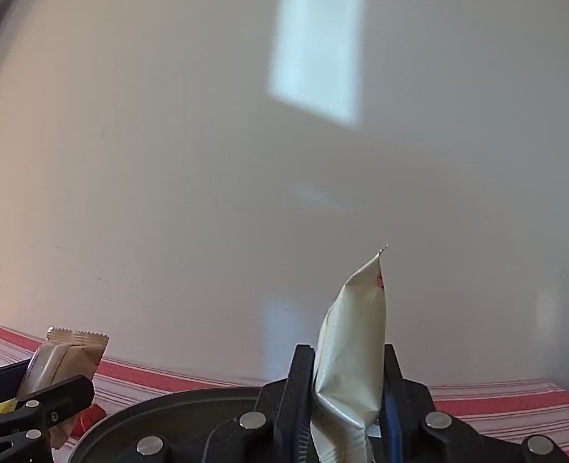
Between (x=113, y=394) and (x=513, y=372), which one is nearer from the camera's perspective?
(x=113, y=394)

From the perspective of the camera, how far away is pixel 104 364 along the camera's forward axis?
18.39 inches

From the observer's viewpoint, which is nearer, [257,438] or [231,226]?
[257,438]

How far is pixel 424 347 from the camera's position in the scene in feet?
1.466

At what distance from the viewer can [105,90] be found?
1.765 feet

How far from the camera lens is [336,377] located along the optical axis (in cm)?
9.8

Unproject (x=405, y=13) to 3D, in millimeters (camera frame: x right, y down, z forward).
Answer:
(190, -389, 479)

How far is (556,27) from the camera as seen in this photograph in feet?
1.450

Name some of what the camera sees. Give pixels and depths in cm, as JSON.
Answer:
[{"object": "white packet", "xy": [352, 345], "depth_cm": 10.3}, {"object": "beige snack packet", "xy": [61, 356], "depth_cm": 15.3}, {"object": "metal basin", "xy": [160, 411], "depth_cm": 24.7}]

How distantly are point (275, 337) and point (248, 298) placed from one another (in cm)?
6.8

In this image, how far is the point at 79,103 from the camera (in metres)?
0.545

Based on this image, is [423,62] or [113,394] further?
[423,62]

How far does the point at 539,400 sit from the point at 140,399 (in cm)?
54.4

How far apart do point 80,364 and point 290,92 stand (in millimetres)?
454

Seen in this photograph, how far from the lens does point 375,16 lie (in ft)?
1.590

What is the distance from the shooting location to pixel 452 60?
46.5cm

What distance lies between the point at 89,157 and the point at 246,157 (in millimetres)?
302

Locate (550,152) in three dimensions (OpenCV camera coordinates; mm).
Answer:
(439, -151, 436)
